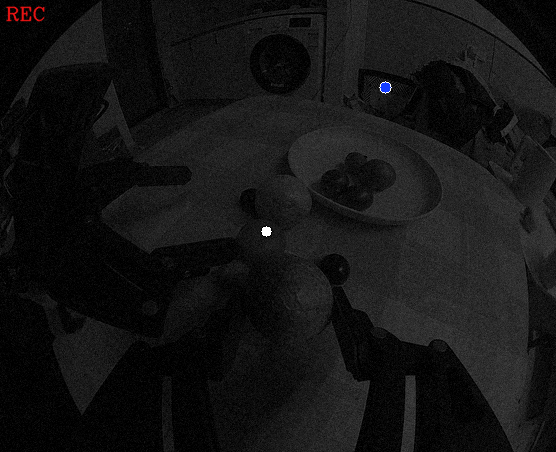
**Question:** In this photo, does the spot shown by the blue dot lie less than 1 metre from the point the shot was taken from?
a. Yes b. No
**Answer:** b

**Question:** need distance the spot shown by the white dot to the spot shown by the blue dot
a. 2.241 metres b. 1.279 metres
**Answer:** a

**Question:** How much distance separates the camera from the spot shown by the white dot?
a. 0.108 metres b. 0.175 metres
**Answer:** b

